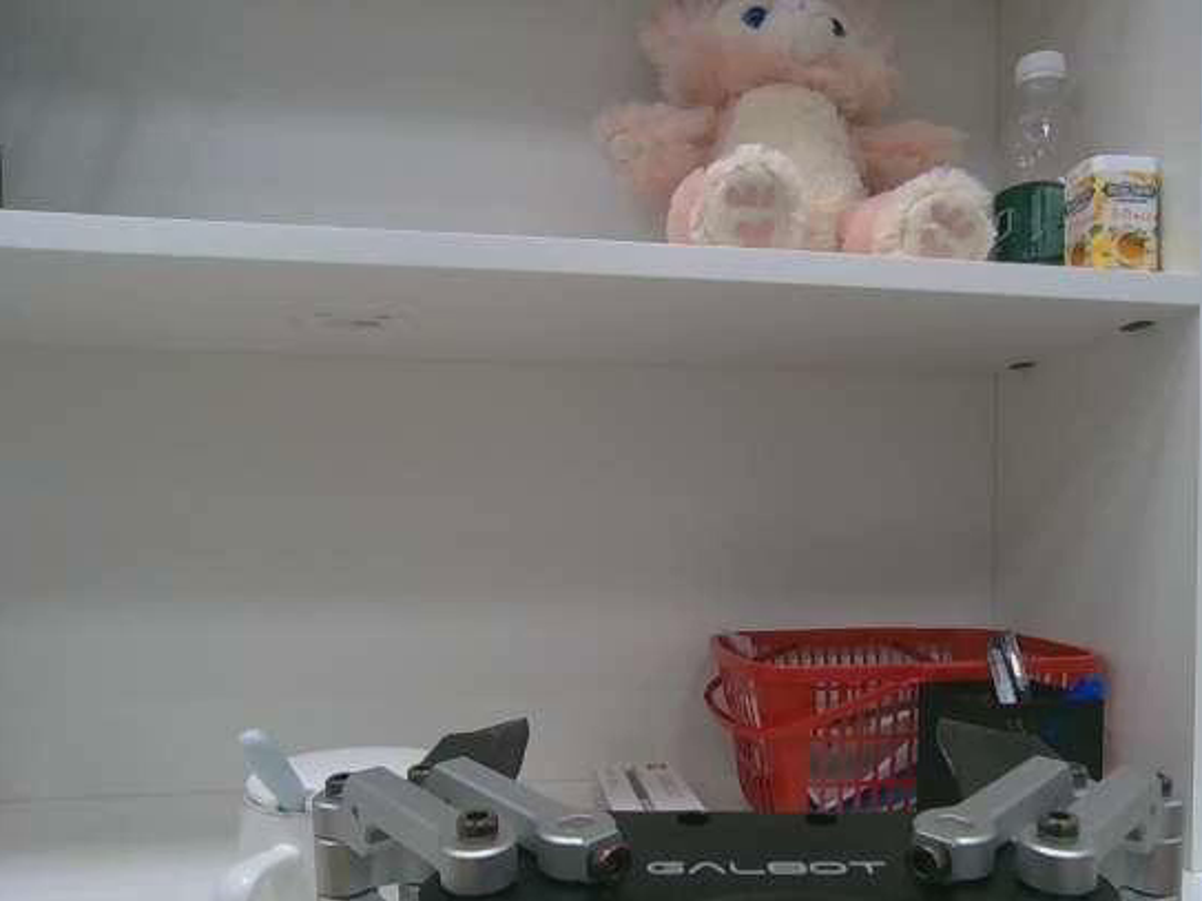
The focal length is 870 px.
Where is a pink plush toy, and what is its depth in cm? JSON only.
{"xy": [764, 153], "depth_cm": 46.6}
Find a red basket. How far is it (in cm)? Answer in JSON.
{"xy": [820, 707], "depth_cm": 52.2}
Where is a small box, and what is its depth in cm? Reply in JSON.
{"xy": [1114, 189], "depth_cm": 51.9}
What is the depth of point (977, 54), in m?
0.725
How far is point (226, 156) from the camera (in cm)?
63.5
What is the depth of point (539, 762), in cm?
67.3
